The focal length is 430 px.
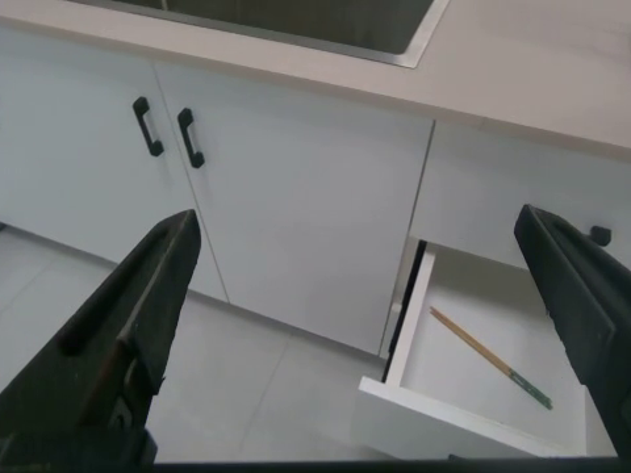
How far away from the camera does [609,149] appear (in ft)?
1.399

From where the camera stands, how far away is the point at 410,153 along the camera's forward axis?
1.749 feet

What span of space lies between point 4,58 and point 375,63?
1.950 feet

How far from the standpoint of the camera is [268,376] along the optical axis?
3.374 feet

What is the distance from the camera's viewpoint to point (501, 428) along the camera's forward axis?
481 millimetres

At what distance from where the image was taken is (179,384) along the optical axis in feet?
3.344

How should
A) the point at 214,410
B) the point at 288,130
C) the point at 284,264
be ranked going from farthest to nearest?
1. the point at 214,410
2. the point at 284,264
3. the point at 288,130

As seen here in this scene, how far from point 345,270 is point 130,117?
43.0 cm

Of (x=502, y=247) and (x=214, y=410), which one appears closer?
(x=502, y=247)

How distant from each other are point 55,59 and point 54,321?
74.7 centimetres

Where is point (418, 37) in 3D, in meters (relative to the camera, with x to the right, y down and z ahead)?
(0.136, -0.263, 0.565)

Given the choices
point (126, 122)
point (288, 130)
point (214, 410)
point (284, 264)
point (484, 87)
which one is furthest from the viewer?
point (214, 410)

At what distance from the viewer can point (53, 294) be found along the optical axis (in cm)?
117.4

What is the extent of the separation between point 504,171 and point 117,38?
511 mm

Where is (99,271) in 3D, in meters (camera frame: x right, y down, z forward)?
(-0.609, 0.098, 1.218)

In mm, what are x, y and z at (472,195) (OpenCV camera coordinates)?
(200, -53, 547)

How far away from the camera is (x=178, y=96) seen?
60.6cm

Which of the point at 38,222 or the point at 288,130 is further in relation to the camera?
the point at 38,222

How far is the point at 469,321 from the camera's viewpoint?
74.2cm

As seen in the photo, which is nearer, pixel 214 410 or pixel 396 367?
pixel 396 367

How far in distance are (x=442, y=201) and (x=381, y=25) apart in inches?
10.25

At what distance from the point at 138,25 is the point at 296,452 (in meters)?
0.850

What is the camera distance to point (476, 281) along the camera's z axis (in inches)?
31.08
